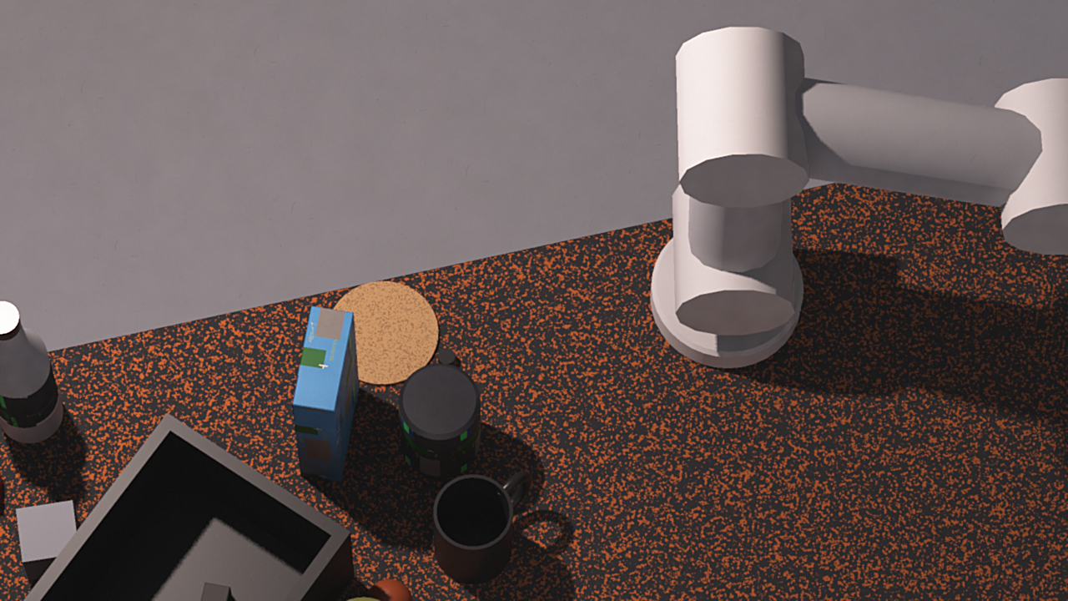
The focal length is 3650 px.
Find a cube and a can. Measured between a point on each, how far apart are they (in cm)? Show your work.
Cube: at (44, 534), depth ≈ 328.8 cm
Can: at (440, 421), depth ≈ 327.4 cm
Offset in the image plane ≈ 37.1 cm
Depth offset = 328.8 - 327.4 = 1.4 cm
Distance = √(offset in the image plane² + depth offset²) = √(37.1² + 1.4²) = 37.1 cm
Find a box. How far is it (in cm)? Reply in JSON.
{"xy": [325, 393], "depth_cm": 320.5}
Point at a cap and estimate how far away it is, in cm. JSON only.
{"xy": [446, 356], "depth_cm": 340.4}
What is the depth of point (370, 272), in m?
4.423
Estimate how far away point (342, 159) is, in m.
4.481
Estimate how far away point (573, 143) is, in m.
4.494
